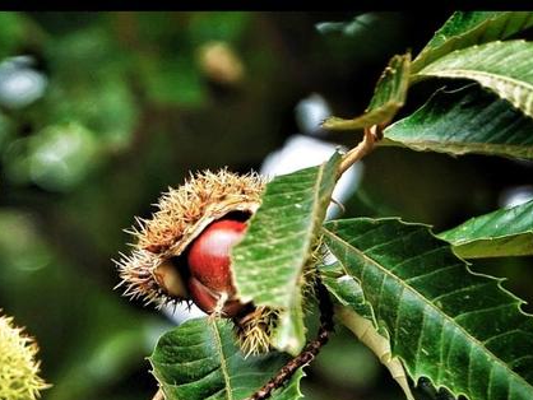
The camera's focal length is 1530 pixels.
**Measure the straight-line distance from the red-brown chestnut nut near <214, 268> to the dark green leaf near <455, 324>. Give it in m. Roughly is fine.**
Best guess: 0.08 m.

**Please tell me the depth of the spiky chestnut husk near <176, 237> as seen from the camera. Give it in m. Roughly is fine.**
About 0.50 m.

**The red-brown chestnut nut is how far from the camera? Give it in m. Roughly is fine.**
Maybe 0.49 m.

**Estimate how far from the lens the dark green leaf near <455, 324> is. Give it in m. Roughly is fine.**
Approximately 0.46 m.

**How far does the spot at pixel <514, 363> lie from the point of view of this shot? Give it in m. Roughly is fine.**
I'd estimate 0.45 m.

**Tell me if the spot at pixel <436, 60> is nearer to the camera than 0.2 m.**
No.

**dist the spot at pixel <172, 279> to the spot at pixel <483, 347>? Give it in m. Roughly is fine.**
0.11 m or so.

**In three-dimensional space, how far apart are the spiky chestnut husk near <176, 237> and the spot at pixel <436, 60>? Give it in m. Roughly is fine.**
They're about 0.10 m apart.

